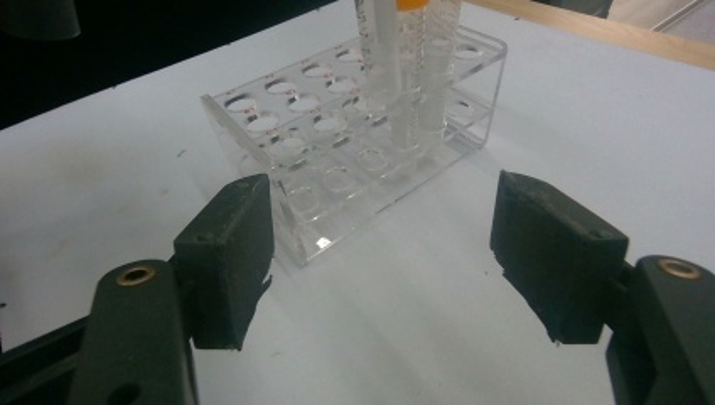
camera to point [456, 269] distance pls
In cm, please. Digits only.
19.4
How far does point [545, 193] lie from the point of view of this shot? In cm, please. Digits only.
8.8
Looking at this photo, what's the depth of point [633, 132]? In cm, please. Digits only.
25.5
